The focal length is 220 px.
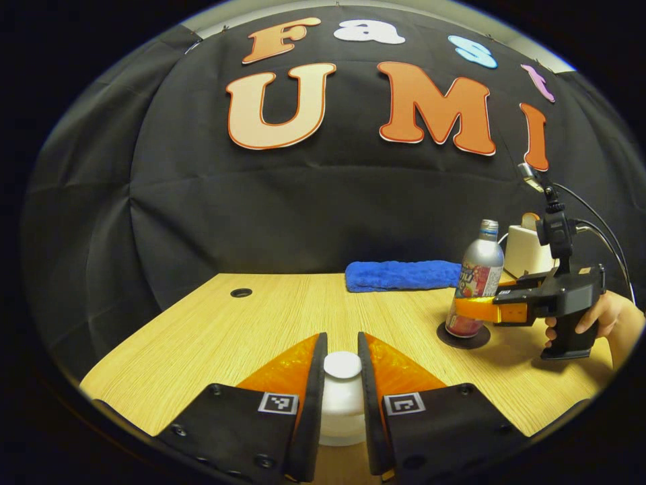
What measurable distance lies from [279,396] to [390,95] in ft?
2.21

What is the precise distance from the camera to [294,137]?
0.51 m

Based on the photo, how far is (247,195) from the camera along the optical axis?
0.56 meters

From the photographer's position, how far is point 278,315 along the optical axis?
1.331ft

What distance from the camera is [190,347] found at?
10.41 inches

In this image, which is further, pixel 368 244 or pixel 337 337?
pixel 368 244

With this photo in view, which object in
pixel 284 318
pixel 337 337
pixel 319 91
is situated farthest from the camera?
pixel 319 91

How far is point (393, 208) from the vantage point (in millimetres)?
553

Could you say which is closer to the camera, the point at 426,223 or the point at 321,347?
the point at 321,347

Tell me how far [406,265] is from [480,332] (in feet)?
1.05

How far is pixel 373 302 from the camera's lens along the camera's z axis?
442mm

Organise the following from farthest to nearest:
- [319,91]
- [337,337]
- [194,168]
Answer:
[194,168]
[319,91]
[337,337]

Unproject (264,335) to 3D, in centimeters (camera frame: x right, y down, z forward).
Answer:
(-10.4, 18.0, 32.8)

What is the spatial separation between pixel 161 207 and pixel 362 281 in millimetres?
632

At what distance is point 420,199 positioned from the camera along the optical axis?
534 millimetres

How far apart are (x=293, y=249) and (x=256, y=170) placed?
0.909ft

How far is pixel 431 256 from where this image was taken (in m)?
0.59

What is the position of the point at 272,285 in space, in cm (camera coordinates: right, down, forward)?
(-13.7, 13.3, 56.3)

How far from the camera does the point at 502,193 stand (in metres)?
0.48

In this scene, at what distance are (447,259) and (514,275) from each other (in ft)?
0.77

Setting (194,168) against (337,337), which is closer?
(337,337)

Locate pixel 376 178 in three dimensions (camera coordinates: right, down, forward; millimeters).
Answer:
(138, -192, 530)

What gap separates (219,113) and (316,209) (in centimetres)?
45.9
